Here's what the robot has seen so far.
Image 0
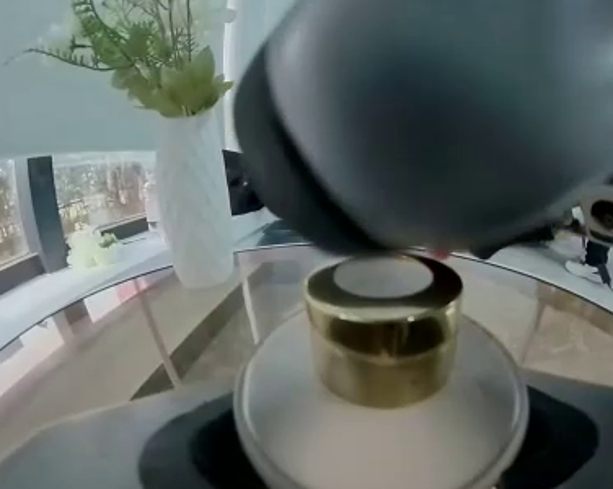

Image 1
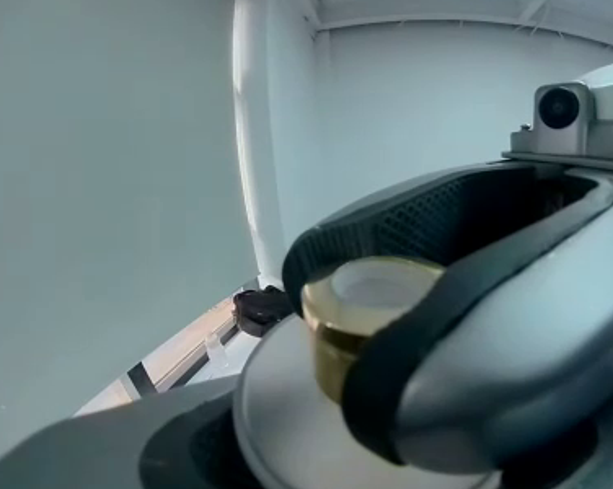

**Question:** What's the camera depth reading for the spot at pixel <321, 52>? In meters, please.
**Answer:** 2.057 m

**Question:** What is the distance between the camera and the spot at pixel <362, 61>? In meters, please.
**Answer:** 1.968 m

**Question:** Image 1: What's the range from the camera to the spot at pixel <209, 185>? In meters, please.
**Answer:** 1.230 m

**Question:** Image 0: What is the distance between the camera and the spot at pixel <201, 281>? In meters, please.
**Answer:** 0.271 m

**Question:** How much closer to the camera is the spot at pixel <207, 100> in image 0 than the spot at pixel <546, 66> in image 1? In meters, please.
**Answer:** 1.121 m

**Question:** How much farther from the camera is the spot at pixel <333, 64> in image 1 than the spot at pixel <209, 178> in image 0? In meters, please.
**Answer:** 1.814 m

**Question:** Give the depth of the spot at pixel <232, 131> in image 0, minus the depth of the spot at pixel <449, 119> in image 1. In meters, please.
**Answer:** -0.571 m

